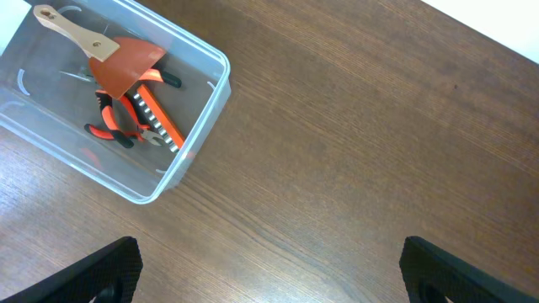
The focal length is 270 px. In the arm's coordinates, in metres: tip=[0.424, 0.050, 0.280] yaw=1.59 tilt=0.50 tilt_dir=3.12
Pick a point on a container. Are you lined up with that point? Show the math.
Container: at (47, 99)
Spot straight below the gripper: (263, 190)
Offset right in the picture ≈ -0.314 m
Offset up in the picture ≈ 0.129 m
Picture right, in the arm's axes = (cos(yaw), sin(yaw)) = (cos(1.59), sin(1.59)) = (-0.019, 1.000)
Picture up, in the arm's axes = (-sin(yaw), cos(yaw)) = (-1.000, -0.019)
Move = offset right × picture right + offset up × picture up = -0.314 × (-0.019, 1.000) + 0.129 × (-1.000, -0.019) = (-0.123, -0.316) m
Goal = tip + move = (0.424, 0.050) + (-0.123, -0.316) = (0.301, -0.266) m
Length of the move = √((-0.123)² + (-0.316)²) = 0.339 m
Lined up (within 0.02 m)? 0.339 ≥ 0.02, so no
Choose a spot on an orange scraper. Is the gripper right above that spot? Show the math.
Orange scraper: at (124, 57)
Spot straight below the gripper: (263, 190)
Offset right in the picture ≈ -0.191 m
Offset up in the picture ≈ 0.181 m
Picture right, in the arm's axes = (cos(yaw), sin(yaw)) = (cos(1.59), sin(1.59)) = (-0.019, 1.000)
Picture up, in the arm's axes = (-sin(yaw), cos(yaw)) = (-1.000, -0.019)
Move = offset right × picture right + offset up × picture up = -0.191 × (-0.019, 1.000) + 0.181 × (-1.000, -0.019) = (-0.177, -0.194) m
Goal = tip + move = (0.424, 0.050) + (-0.177, -0.194) = (0.247, -0.144) m
Length of the move = √((-0.177)² + (-0.194)²) = 0.263 m
Lined up (within 0.02 m)? 0.263 ≥ 0.02, so no
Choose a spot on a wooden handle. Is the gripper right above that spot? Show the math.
Wooden handle: at (98, 46)
Spot straight below the gripper: (263, 190)
Offset right in the picture ≈ -0.225 m
Offset up in the picture ≈ 0.194 m
Picture right, in the arm's axes = (cos(yaw), sin(yaw)) = (cos(1.59), sin(1.59)) = (-0.019, 1.000)
Picture up, in the arm's axes = (-sin(yaw), cos(yaw)) = (-1.000, -0.019)
Move = offset right × picture right + offset up × picture up = -0.225 × (-0.019, 1.000) + 0.194 × (-1.000, -0.019) = (-0.190, -0.229) m
Goal = tip + move = (0.424, 0.050) + (-0.190, -0.229) = (0.234, -0.179) m
Length of the move = √((-0.190)² + (-0.229)²) = 0.298 m
Lined up (within 0.02 m)? 0.298 ≥ 0.02, so no
